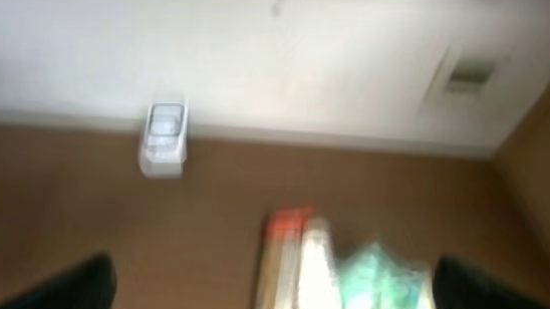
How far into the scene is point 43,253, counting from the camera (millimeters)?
585
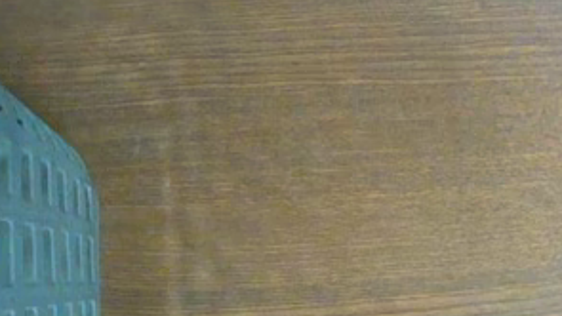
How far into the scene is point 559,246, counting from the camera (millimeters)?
390
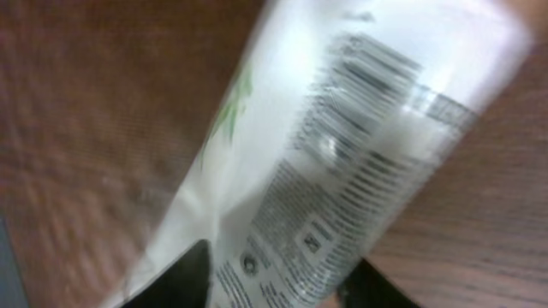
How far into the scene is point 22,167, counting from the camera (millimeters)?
204
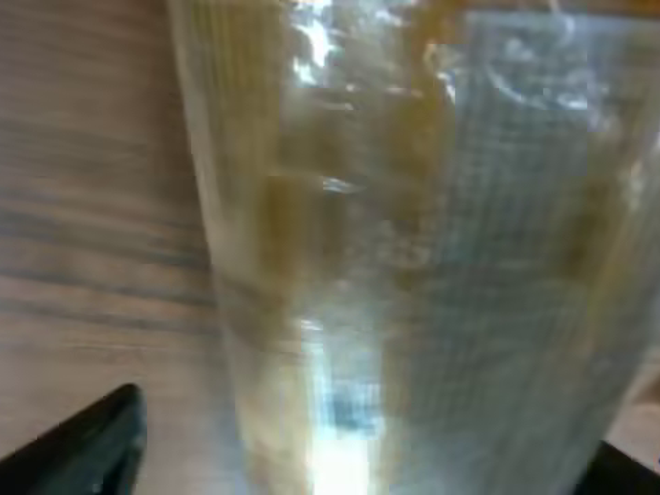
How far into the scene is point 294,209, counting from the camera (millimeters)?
107
